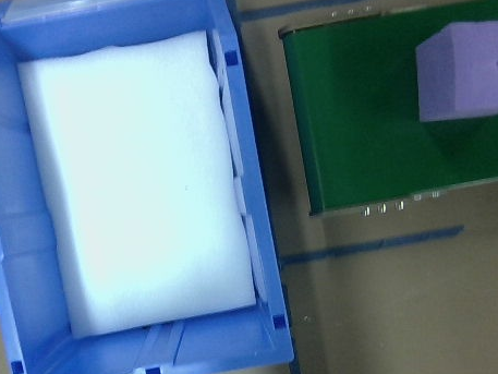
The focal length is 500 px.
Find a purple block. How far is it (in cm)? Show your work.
Location: (476, 64)
Edge pixels: (473, 22), (478, 116)
Span in the image = sqrt((478 - 473)^2 + (116 - 22)^2) = 94 px
Actual span: about 6.5 cm
Depth = focal length * actual span / span in the image = 500 * 6.5 / 94 = 34.6 cm
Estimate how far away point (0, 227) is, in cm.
35.5
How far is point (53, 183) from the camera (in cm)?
44.7
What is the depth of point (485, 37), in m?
0.35
